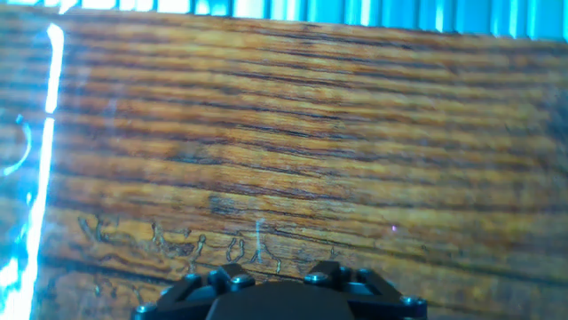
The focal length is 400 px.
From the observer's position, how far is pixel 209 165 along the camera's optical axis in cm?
42.3

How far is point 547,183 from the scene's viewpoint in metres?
0.437

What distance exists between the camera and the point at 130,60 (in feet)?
1.387

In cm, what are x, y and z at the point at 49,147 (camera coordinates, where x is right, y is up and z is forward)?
(-24.6, 1.0, 41.8)

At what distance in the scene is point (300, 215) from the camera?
0.427m

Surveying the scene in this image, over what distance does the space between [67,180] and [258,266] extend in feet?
0.717

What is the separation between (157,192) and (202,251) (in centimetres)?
7.8

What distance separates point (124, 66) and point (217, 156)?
0.445 feet

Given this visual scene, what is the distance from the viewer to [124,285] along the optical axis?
0.419 meters

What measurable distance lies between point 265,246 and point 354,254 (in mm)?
95

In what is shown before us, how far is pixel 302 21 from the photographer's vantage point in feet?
1.408

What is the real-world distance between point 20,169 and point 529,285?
55.2 cm

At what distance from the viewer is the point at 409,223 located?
43.1 centimetres

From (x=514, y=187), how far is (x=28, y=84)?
52.6 centimetres

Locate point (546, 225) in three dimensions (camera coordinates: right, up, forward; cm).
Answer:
(28.1, -7.5, 43.6)

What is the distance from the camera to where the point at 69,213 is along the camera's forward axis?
417 millimetres

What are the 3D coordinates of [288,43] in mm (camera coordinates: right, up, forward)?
(2, 121, 428)

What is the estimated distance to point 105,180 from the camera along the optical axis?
419 mm
